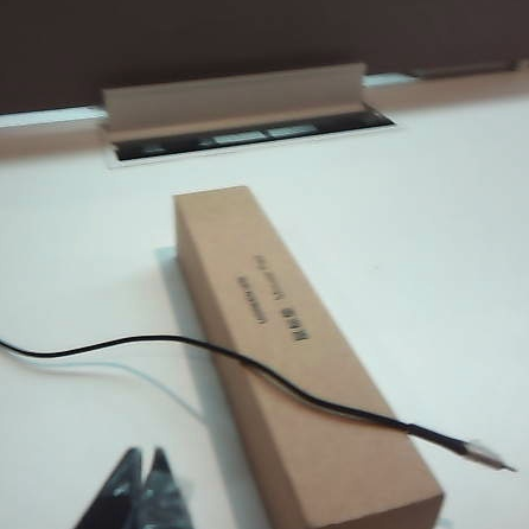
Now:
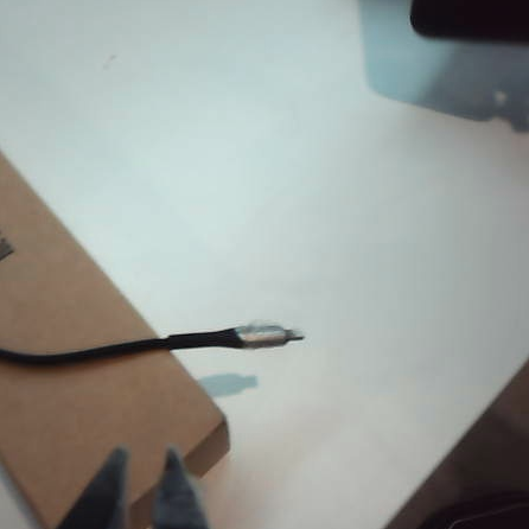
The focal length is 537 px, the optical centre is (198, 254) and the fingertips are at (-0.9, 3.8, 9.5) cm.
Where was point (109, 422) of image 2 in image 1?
[356, 459]
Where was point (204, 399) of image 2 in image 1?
[430, 474]
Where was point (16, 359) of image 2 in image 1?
[300, 396]
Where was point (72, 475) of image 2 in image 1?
[323, 479]
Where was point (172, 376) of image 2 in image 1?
[407, 450]
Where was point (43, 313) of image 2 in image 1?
[322, 378]
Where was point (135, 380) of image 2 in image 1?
[380, 442]
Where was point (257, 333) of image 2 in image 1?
[477, 450]
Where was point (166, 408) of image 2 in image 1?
[399, 468]
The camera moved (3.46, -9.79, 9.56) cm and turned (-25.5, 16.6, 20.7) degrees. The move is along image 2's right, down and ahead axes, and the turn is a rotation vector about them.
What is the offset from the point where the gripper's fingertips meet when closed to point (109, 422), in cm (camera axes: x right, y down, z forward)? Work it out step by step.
Same point in image 1: (356, 459)
Lens distortion: small
Corrected for the turn = (356, 459) rotated by (25.5, -16.6, -20.7) degrees = (208, 175)
Parallax in y = 175 - 422 = -247 px
Pixels from centre = 175 - 254 = -79 px
Depth = (focal length × move down - pixels from centre × move ahead) / parallax = (537 × (-9.79) - (-79) × 9.56) / (-247) = (-5257.23 - (-755.24)) / (-247) = -4501.99 / (-247) = 18.2 cm
Right of the camera = (x - centre x) × depth / focal length = (109 - 198) × 18.2 / 537 = -3.0 cm
Down from the camera = (y - centre y) × depth / focal length = (422 - 254) × 18.2 / 537 = 5.7 cm
Offset = (right, down, depth) - fingertips = (-3.0, 5.7, 18.2) - (-0.9, 3.8, 9.5) = (-2.1, 1.9, 8.7) cm
If I closed now, would that point be between the fingertips? no
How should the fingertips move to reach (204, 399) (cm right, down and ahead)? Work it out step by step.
Same point in image 1: (430, 474)
Lens distortion: small
Corrected for the turn = (430, 474) rotated by (25.5, -16.6, -20.7) degrees = (270, 163)
Parallax in y = 163 - 399 = -236 px
Pixels from centre = 163 - 254 = -91 px
Depth = (focal length × move down - pixels from centre × move ahead) / parallax = (537 × (-9.79) - (-91) × 9.56) / (-236) = (-5257.23 - (-869.96)) / (-236) = -4387.27 / (-236) = 18.6 cm
Right of the camera = (x - centre x) × depth / focal length = (204 - 198) × 18.6 / 537 = 0.2 cm
Down from the camera = (y - centre y) × depth / focal length = (399 - 254) × 18.6 / 537 = 5.0 cm
Offset = (right, down, depth) - fingertips = (0.2, 5.0, 18.6) - (-0.9, 3.8, 9.5) = (1.1, 1.2, 9.1) cm
If I closed now, would that point be between the fingertips? no
